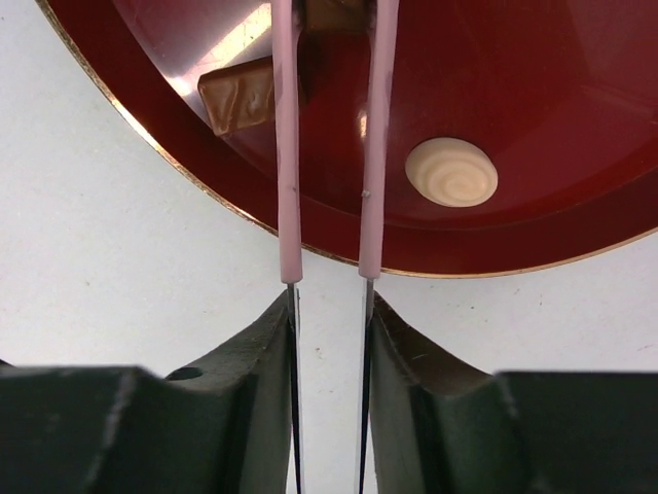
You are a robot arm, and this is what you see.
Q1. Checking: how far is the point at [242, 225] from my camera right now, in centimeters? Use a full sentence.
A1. The point at [242, 225] has a depth from the camera of 18.4 cm.

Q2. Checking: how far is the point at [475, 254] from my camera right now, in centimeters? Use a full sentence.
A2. The point at [475, 254] has a depth from the camera of 17.7 cm.

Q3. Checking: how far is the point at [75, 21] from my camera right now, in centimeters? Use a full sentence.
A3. The point at [75, 21] has a depth from the camera of 11.7 cm.

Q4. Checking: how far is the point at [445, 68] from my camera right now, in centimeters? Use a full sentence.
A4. The point at [445, 68] has a depth from the camera of 15.1 cm.

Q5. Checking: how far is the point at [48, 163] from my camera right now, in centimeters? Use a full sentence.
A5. The point at [48, 163] has a depth from the camera of 16.2 cm.

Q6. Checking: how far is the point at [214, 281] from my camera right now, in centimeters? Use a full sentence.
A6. The point at [214, 281] has a depth from the camera of 19.9 cm.

